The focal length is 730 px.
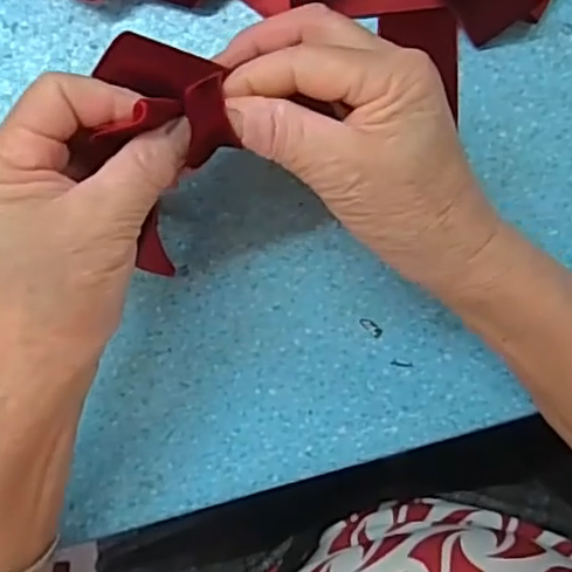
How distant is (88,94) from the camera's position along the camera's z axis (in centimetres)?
26.4

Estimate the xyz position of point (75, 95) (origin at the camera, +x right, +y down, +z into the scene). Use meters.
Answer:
(-0.075, -0.069, 0.263)

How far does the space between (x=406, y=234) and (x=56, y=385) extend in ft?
0.443

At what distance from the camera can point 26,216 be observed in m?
0.251

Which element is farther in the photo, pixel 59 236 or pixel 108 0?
pixel 108 0

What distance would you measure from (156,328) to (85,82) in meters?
0.129

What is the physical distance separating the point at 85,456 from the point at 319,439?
0.359ft

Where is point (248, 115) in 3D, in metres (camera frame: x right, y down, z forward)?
(-0.013, -0.062, 0.262)

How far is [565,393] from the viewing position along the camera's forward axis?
0.281 m

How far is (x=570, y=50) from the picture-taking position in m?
0.320

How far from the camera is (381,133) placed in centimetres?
25.5

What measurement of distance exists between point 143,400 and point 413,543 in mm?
148

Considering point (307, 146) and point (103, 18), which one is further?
point (103, 18)

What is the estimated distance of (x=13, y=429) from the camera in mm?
270

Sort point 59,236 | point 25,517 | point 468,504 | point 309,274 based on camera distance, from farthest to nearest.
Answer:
point 468,504 > point 309,274 > point 25,517 > point 59,236

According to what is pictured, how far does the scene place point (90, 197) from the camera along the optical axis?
260mm

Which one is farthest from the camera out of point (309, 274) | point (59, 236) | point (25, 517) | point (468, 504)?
point (468, 504)

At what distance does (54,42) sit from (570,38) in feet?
0.810

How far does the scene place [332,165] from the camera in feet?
0.851

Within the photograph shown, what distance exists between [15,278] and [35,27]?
0.165m

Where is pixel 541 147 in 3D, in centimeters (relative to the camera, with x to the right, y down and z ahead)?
(11.8, -6.4, 32.4)

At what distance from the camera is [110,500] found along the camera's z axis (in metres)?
0.356

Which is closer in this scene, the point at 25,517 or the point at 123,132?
the point at 123,132
